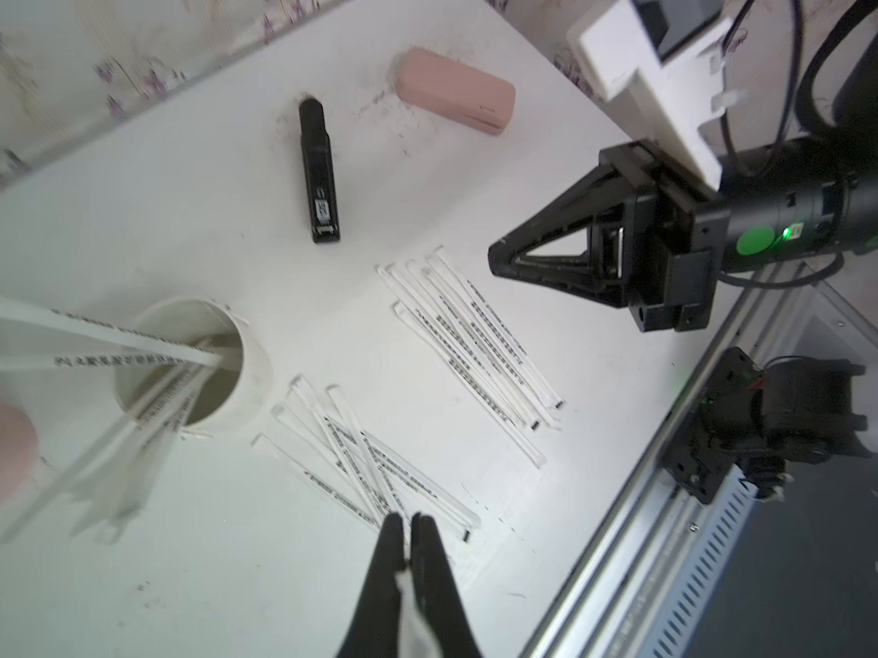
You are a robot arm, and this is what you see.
So how far away from us is the pink case at pixel (442, 85) in this picture? No need to be exact. Tell me briefly.
The depth is 51 cm.

Please, the length of the pink case at pixel (442, 85)? No need to be exact. Tell me briefly.
Looks like 16 cm.

